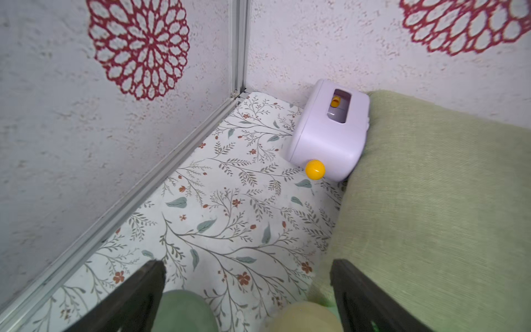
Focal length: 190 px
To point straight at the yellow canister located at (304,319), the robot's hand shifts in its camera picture down.
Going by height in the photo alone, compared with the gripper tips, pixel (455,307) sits lower.
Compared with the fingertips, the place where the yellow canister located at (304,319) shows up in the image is lower.
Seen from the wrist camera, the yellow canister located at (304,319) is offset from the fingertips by 5 centimetres to the right.
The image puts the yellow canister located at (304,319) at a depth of 16 centimetres.
